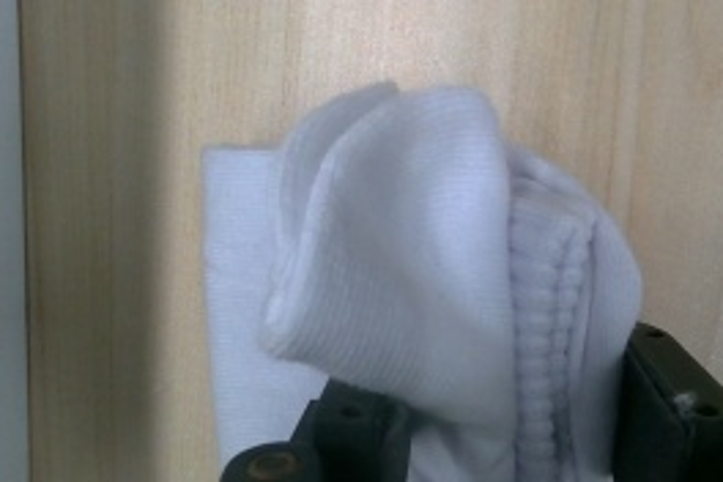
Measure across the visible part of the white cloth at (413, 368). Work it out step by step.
Physical span: about 6.4 cm
Edges: (214, 368), (617, 368)
Span in pixels = 617 - 214 = 403 px
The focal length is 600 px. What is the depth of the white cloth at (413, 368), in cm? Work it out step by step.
Distance from the camera = focal length * physical span / span in pixels = 600 * 6.4 / 403 = 9.5 cm
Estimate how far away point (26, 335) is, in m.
0.130
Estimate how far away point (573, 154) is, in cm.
11.4
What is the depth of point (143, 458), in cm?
13.3
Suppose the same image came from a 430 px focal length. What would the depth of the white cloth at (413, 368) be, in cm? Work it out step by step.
Distance from the camera = focal length * physical span / span in pixels = 430 * 6.4 / 403 = 6.8 cm
